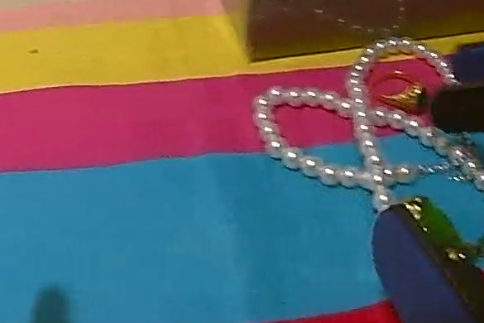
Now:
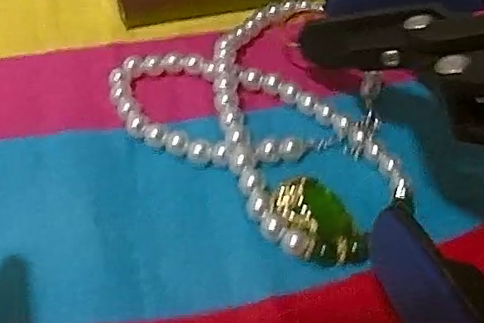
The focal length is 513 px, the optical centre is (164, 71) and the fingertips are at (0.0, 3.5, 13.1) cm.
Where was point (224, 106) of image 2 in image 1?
[362, 134]
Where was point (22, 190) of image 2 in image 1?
[168, 206]
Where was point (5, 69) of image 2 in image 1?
[138, 94]
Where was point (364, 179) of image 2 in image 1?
[469, 201]
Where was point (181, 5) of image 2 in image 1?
[303, 42]
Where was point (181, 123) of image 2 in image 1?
[313, 148]
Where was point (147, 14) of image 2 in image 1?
[274, 49]
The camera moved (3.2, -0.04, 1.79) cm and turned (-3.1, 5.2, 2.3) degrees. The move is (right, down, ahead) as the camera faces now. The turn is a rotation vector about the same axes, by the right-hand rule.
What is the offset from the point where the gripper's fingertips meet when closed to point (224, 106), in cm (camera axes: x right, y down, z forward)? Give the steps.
Match in image 1: (362, 134)
Lens distortion: too large to triangulate
Depth by eye ≈ 16.6 cm
Right of the camera = (x - centre x) * depth / focal length = (224 - 164) * 16.6 / 513 = 1.9 cm
Down from the camera = (y - centre y) * depth / focal length = (106 - 71) * 16.6 / 513 = 1.1 cm
From the fingertips = (right, down, depth) - fingertips = (1.9, 1.1, 16.6) - (0.0, 3.5, 13.1) = (1.9, -2.4, 3.5) cm
Between the fingers? no
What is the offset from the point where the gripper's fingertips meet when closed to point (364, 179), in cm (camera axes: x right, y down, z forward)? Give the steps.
Match in image 1: (469, 201)
Lens distortion: too large to triangulate
Depth by eye ≈ 15.0 cm
Right of the camera ≈ 6.3 cm
Down from the camera ≈ 3.4 cm
From the fingertips = (right, down, depth) - fingertips = (6.3, 3.4, 15.0) - (0.0, 3.5, 13.1) = (6.3, -0.1, 1.9) cm
Between the fingers? no
